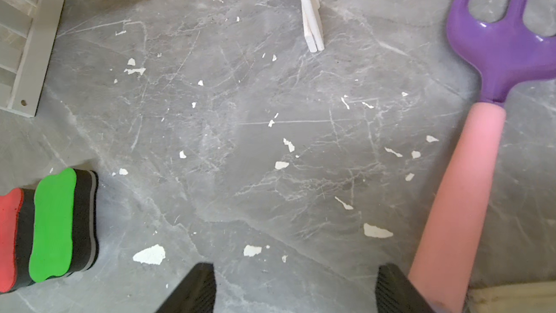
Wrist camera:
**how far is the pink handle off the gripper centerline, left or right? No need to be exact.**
right: 9 cm

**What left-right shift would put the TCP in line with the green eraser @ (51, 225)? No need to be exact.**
left: 18 cm

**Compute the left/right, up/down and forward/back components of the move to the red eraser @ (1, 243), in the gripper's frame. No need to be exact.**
left: 22 cm, down: 9 cm and forward: 9 cm

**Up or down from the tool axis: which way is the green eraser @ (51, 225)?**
down

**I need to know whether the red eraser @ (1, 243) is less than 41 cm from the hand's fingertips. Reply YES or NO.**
YES

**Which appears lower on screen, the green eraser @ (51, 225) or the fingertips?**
the fingertips

